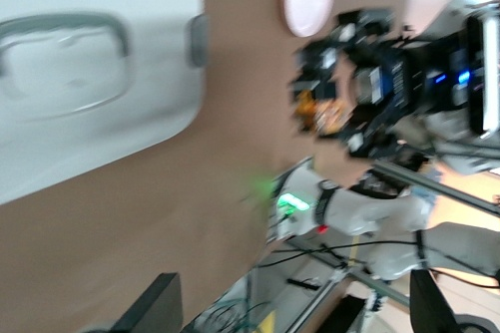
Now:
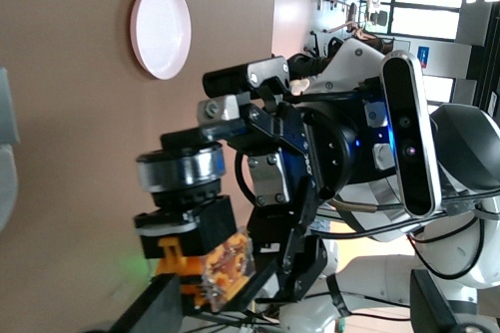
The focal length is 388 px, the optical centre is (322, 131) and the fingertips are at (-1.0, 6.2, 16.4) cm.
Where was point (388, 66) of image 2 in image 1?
[469, 21]
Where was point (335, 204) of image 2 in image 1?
[418, 127]
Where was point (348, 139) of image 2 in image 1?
[432, 75]
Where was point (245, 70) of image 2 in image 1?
[357, 14]
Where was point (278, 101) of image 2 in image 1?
[382, 39]
